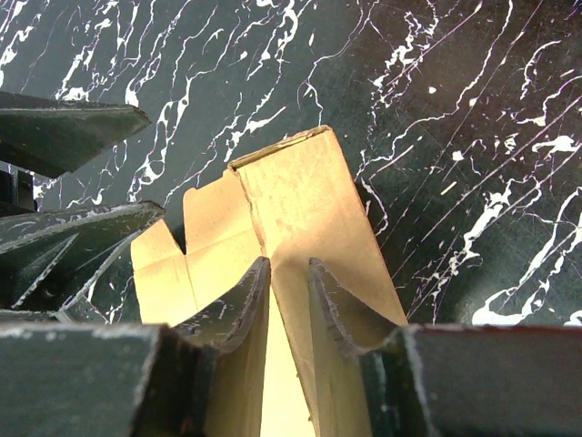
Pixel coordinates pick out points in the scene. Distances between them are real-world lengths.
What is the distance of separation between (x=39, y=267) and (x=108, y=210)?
4.3 centimetres

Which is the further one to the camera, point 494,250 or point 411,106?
point 411,106

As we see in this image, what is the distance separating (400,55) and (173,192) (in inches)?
8.16

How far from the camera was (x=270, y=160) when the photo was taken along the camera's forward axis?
16.5 cm

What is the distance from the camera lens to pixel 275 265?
157 mm

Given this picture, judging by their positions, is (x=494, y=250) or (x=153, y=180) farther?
(x=153, y=180)

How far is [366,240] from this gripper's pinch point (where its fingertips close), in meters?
0.034

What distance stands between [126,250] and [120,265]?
14 millimetres

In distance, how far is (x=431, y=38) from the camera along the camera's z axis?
24.1cm

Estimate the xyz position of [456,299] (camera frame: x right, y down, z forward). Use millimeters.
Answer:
(98, 46, 214)

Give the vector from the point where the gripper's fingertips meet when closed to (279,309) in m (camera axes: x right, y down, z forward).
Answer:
(-0.005, 0.018, 0.003)

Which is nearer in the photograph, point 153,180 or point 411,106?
point 411,106

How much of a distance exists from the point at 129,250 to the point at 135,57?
18.7 cm

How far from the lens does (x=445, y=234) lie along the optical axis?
0.221 m

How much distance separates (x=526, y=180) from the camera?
209mm

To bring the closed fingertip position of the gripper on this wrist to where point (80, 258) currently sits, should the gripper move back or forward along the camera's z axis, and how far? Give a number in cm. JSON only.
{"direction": "forward", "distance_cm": 2.0}

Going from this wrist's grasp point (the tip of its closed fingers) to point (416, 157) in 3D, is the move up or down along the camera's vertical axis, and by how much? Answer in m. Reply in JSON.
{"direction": "up", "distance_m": 0.062}

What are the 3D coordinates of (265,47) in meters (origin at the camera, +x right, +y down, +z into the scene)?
(-0.023, -0.142, 0.289)

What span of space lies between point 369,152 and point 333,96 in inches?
2.05

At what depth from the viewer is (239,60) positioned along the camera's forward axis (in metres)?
0.296

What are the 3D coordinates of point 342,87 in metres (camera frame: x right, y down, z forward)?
(0.035, -0.098, 0.260)

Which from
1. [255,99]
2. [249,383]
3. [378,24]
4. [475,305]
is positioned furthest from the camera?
[255,99]

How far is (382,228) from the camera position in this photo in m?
0.236

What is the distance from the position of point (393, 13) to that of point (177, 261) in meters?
0.247

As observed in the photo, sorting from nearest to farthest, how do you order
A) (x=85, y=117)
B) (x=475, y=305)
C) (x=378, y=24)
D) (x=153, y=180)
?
1. (x=85, y=117)
2. (x=475, y=305)
3. (x=378, y=24)
4. (x=153, y=180)

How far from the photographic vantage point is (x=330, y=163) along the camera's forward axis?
6.24 inches

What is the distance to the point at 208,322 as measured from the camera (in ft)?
0.267
